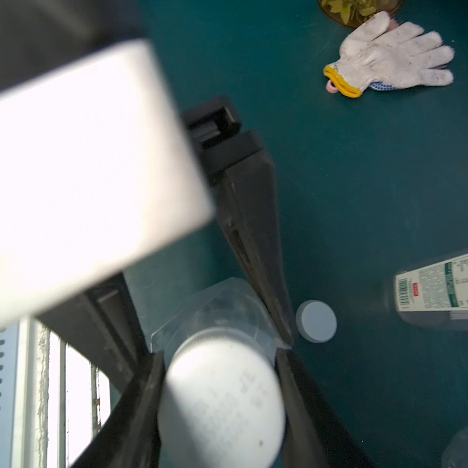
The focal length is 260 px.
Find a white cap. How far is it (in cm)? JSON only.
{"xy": [222, 415], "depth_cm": 7.8}
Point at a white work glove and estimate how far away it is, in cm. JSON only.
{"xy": [394, 59], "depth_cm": 40.2}
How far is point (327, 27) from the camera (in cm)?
45.6
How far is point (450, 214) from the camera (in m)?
0.344
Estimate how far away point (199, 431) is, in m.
0.077
